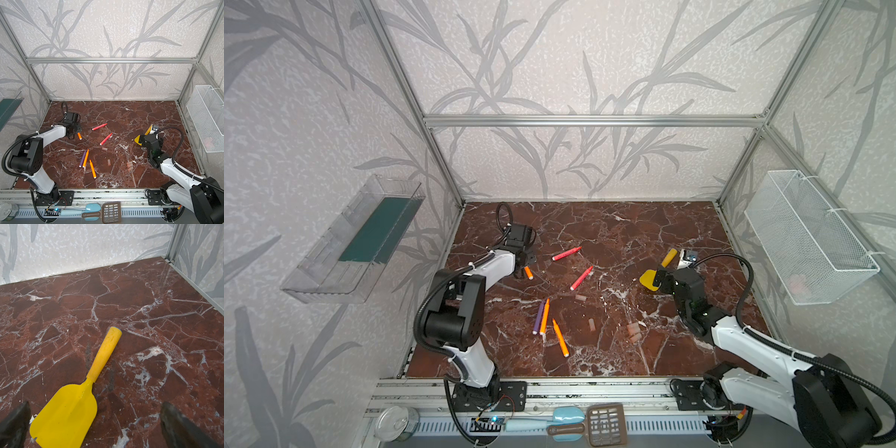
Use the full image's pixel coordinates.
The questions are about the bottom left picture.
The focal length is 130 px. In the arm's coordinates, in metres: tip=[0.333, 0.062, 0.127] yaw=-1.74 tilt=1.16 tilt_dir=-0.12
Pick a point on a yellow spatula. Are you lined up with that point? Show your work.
Yellow spatula: pixel (69, 417)
Going straight down, the gripper lands at: (101, 427)
Error right in the image ≈ -0.045 m
Error up in the image ≈ 0.012 m
Image right, in the arm's axes = (cos(yaw), sin(yaw)) = (cos(-1.74), sin(-1.74)) = (-0.168, -0.986)
Image up, in the arm's axes = (-sin(yaw), cos(yaw)) = (0.986, -0.168)
Move = error right * image right + error up * image up = -0.045 * (-0.168, -0.986) + 0.012 * (0.986, -0.168) = (0.019, 0.042) m
Target = tip + move = (0.333, 0.062) + (0.019, 0.042) = (0.352, 0.104) m
Length of the move = sqrt(0.019^2 + 0.042^2) = 0.046 m
Lined up (within 0.02 m)? 0.046 >= 0.02, so no
